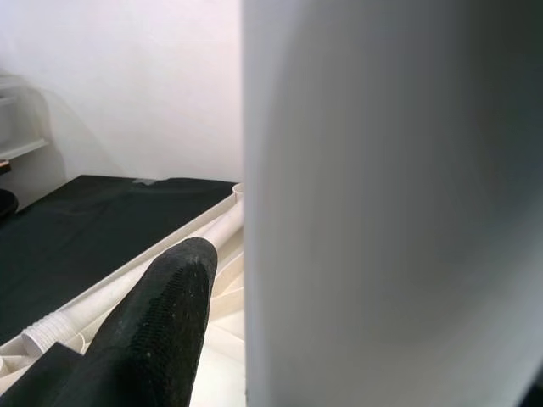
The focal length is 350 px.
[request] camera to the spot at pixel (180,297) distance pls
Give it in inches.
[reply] 2.9
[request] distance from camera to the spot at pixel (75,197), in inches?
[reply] 27.9
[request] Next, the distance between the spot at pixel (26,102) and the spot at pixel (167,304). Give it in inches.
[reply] 35.6
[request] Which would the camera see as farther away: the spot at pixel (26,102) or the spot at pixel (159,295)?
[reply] spot at pixel (26,102)
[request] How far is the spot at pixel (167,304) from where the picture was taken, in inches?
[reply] 2.7
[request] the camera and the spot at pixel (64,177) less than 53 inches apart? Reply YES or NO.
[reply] YES
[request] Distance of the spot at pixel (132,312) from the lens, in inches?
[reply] 2.6
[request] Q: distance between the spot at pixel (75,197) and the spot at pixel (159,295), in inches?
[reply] 29.5
